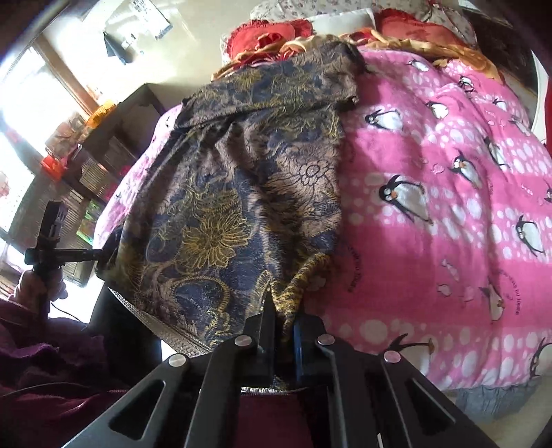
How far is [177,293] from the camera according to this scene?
0.635ft

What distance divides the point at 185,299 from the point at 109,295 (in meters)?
0.242

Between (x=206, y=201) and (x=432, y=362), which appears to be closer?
(x=432, y=362)

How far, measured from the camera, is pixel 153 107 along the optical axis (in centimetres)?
140.3

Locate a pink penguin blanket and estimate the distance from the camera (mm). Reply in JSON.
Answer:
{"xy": [431, 193], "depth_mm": 162}

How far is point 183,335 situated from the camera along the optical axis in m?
0.174

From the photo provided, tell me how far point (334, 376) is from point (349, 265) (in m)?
0.107

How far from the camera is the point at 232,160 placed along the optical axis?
270 mm

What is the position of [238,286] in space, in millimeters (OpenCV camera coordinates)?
(-34, 37, 180)

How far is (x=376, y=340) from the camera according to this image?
0.123m

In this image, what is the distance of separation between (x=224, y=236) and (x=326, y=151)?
0.142 m

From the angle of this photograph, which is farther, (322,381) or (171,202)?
(171,202)

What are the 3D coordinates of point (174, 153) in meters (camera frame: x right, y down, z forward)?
(-0.203, -0.177, 0.355)

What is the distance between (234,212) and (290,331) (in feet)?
0.531

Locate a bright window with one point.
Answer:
(21, 103)

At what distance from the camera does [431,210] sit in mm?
154

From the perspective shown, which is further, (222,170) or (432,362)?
(222,170)

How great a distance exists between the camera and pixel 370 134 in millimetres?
214

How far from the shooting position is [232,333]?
0.519 feet
